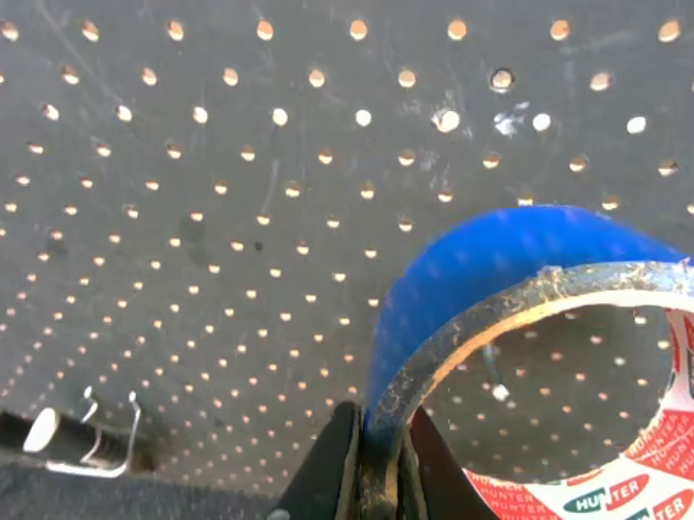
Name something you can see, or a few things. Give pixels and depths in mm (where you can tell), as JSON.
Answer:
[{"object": "pegboard", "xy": [208, 174], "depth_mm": 164}, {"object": "blue tape roll", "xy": [496, 267]}]

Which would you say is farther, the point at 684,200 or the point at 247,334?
the point at 247,334

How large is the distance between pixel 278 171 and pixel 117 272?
0.095m

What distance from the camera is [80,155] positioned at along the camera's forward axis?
16.8 centimetres

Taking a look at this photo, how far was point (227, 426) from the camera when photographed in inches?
11.13

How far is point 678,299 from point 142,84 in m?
0.148

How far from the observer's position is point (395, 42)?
0.124m

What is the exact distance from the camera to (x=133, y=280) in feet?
0.681

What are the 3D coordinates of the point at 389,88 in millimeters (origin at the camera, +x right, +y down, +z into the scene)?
(12, -48, 133)

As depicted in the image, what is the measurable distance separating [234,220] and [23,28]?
0.080m

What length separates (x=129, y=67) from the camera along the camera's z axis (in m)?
0.143

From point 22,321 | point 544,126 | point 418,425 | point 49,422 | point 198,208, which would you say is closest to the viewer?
point 418,425

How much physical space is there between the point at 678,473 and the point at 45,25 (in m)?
0.202

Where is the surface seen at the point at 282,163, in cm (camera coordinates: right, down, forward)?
(-2.0, -3.1, 15.5)

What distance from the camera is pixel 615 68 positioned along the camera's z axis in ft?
0.385

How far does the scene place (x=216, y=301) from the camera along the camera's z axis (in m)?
0.208

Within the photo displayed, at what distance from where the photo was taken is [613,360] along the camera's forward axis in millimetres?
186
